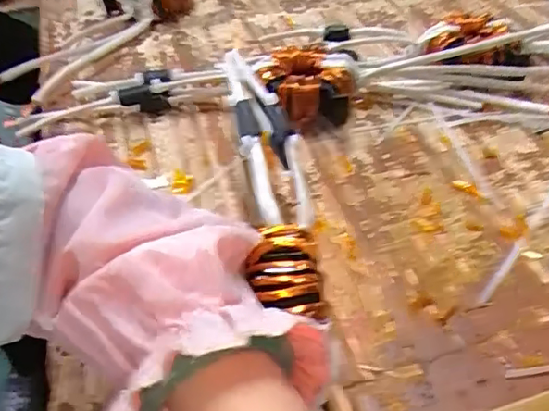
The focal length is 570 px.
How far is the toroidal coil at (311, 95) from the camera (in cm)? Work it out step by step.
Edge pixels: (283, 47), (338, 127)
Actual size ≈ 9.3 cm
Apparent size = √((338 - 283)² + (127 - 47)²) = 97 px
Distance from the camera = focal length × actual size / apparent size = 570 × 9.3 / 97 = 54.6 cm
